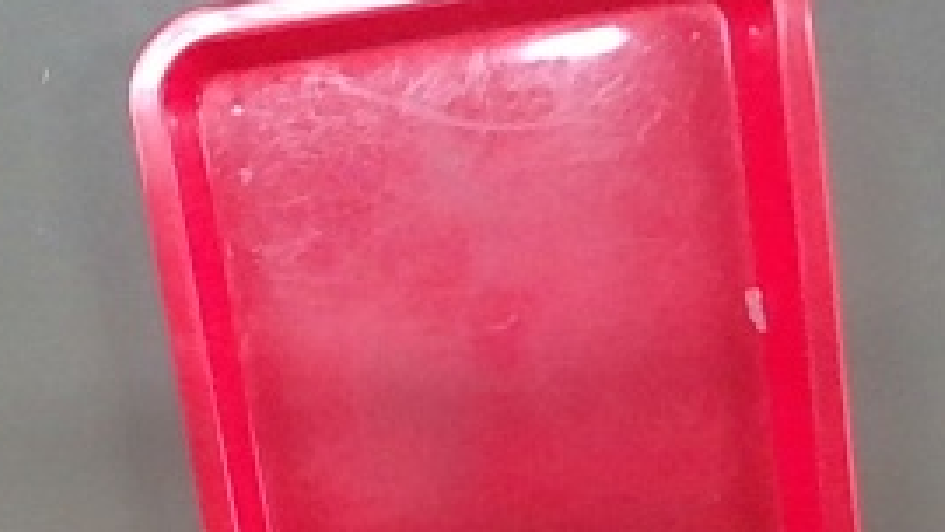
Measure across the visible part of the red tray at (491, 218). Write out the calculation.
Real size ≈ 26.0 cm
Edges: (186, 412), (834, 321)
Size in pixels = √((834 - 186)² + (412 - 321)²) = 654 px
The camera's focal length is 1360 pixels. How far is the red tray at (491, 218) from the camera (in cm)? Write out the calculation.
Depth = focal length × real size / size in pixels = 1360 × 26.0 / 654 = 54.1 cm
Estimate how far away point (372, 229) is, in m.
0.560
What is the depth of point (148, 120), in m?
0.527
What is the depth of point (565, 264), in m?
0.561
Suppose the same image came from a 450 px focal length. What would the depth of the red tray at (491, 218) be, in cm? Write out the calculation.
Depth = focal length × real size / size in pixels = 450 × 26.0 / 654 = 17.9 cm
